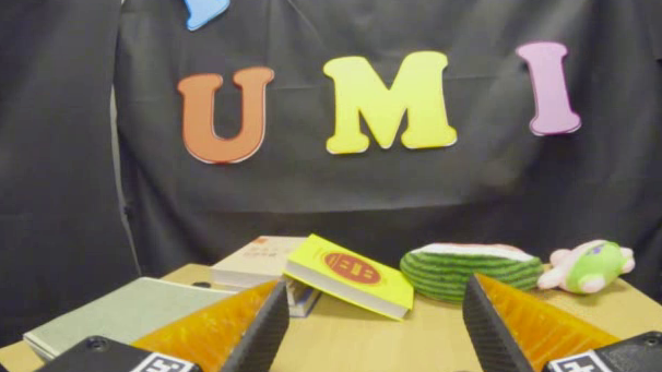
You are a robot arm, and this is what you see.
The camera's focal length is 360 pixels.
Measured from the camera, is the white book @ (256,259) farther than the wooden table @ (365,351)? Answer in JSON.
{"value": true}
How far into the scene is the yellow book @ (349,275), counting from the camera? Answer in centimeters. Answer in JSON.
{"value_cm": 66.1}
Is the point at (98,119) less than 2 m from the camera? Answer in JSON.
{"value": true}
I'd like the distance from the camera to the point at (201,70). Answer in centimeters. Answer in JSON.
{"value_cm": 104.6}
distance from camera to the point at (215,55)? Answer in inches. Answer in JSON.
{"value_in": 40.5}
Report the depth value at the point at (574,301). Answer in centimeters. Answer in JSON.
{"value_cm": 52.4}
